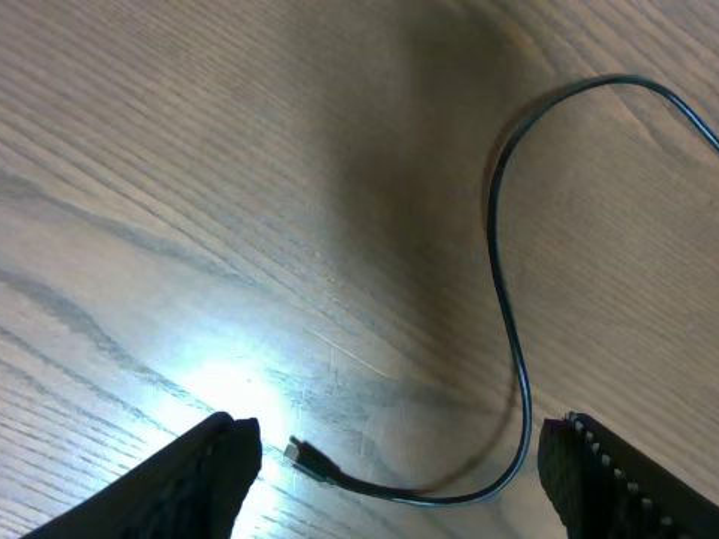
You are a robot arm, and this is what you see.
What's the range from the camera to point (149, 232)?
9.8 inches
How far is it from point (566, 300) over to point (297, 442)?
6.6 inches
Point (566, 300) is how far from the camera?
10.6 inches
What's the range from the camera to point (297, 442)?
10.1 inches
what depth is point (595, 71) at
10.5 inches
